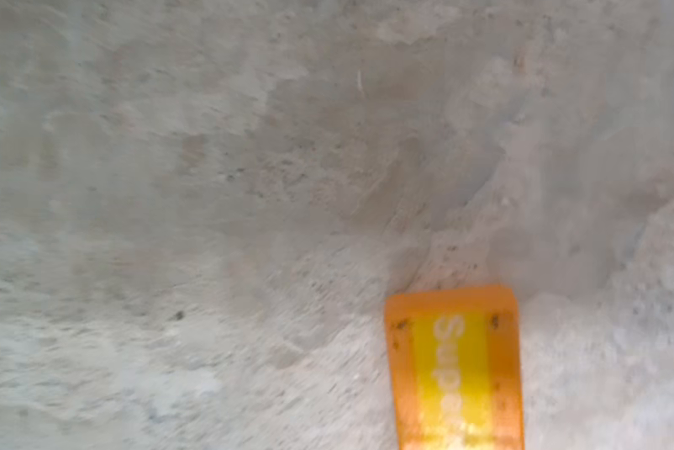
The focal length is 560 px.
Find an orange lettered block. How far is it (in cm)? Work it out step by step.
Position in the image: (448, 330)
Edges: (397, 428), (522, 418)
Apparent size = √((522 − 397)² + (428 − 418)²) = 125 px
Real size ≈ 2.8 cm
Depth = focal length × real size / apparent size = 560 × 2.8 / 125 = 12.5 cm
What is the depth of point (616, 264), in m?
0.130
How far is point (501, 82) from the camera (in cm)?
12.2
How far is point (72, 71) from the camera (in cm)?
12.5
